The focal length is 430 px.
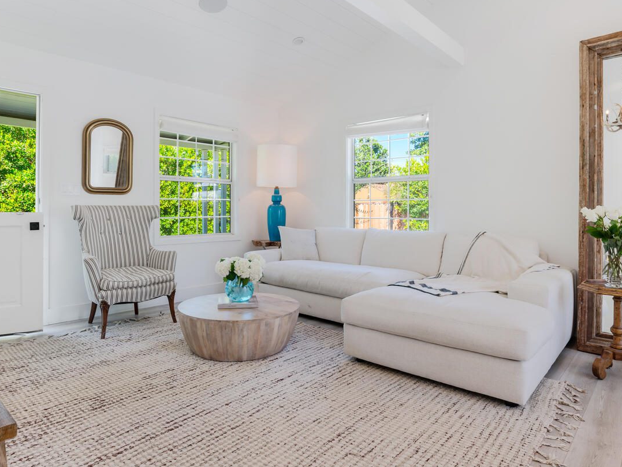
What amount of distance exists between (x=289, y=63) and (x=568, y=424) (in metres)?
4.09

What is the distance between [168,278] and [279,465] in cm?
235

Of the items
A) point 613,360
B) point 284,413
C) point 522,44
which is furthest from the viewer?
point 522,44

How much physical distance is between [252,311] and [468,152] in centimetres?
245

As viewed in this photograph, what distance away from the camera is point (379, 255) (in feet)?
13.7

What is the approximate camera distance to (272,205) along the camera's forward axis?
206 inches

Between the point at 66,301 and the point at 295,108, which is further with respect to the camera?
the point at 295,108

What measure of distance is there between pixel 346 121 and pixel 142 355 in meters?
3.22

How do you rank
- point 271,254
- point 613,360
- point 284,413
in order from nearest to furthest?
point 284,413, point 613,360, point 271,254

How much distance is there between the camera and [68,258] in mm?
3883

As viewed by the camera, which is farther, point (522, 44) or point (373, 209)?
point (373, 209)

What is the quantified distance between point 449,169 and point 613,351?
2026mm

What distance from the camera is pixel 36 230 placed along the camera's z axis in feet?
11.7

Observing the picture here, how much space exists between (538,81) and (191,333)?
331 centimetres

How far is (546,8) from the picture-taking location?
3.42 meters

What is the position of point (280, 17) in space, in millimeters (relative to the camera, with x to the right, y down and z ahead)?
(-280, -1997, 3911)

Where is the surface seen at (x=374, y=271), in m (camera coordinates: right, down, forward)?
(0.55, 0.32, 3.72)

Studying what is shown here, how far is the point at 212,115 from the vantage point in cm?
492

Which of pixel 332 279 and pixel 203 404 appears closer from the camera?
pixel 203 404

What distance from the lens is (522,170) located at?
3611 millimetres

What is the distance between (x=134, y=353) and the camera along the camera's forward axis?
3.01m

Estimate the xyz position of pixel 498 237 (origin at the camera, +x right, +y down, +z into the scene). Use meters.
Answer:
(1.52, 0.03, 3.50)

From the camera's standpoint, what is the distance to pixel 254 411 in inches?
85.2
